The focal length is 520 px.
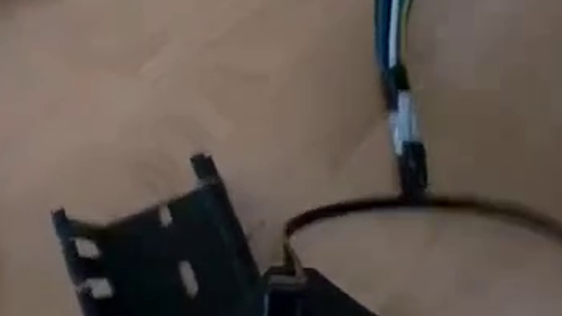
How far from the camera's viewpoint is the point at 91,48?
20.3 cm

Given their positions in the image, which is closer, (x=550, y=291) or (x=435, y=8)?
(x=550, y=291)

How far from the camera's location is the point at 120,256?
0.590 feet

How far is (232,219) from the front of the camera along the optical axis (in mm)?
183

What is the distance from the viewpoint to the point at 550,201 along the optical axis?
0.620 ft

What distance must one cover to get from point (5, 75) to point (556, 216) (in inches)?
8.39

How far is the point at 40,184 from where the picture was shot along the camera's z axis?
0.619 feet

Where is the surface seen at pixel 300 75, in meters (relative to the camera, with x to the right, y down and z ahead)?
(0.007, -0.031, 0.200)

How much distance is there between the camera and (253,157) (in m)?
0.192

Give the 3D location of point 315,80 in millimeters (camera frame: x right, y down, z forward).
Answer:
(12, -29, 200)

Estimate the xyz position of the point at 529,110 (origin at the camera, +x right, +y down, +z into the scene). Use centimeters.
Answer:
(9.0, -1.7, 19.7)

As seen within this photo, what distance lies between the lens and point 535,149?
193 mm

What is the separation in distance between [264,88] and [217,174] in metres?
0.037

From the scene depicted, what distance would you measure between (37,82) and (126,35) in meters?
0.039

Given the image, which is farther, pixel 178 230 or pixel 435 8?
pixel 435 8

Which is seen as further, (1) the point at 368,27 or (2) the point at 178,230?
(1) the point at 368,27

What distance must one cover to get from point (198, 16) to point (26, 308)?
12.9 centimetres

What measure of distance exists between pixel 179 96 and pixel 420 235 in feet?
0.337

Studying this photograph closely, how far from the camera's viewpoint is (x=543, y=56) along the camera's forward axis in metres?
0.202

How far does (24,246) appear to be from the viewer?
18.4 cm

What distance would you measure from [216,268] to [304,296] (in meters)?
0.093
